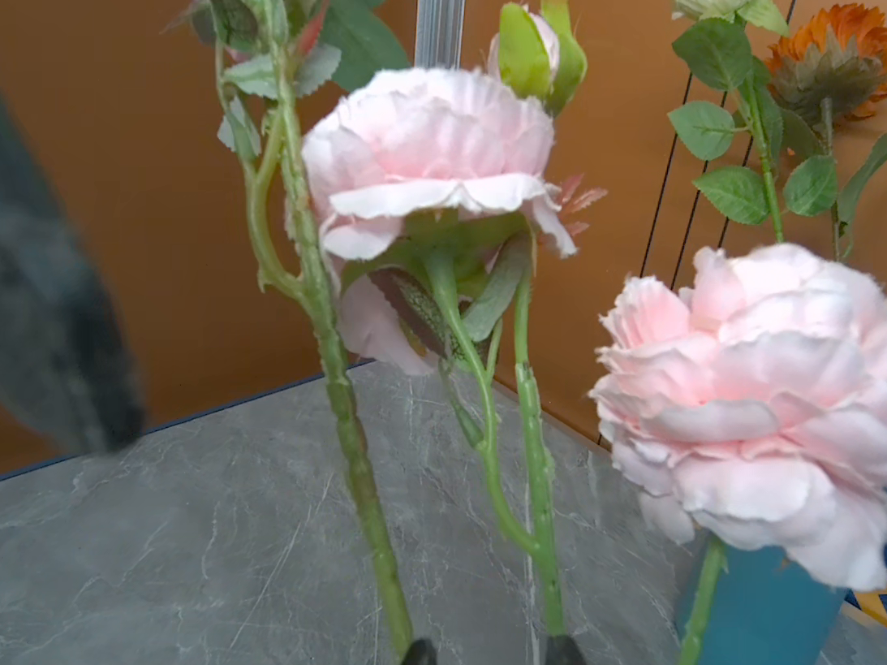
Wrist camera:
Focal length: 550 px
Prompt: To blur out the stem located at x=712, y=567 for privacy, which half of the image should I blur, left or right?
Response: Right

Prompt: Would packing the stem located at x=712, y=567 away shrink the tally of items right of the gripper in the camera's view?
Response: Yes

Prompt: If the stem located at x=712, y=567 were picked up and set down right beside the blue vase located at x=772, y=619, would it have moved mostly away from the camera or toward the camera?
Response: Away from the camera

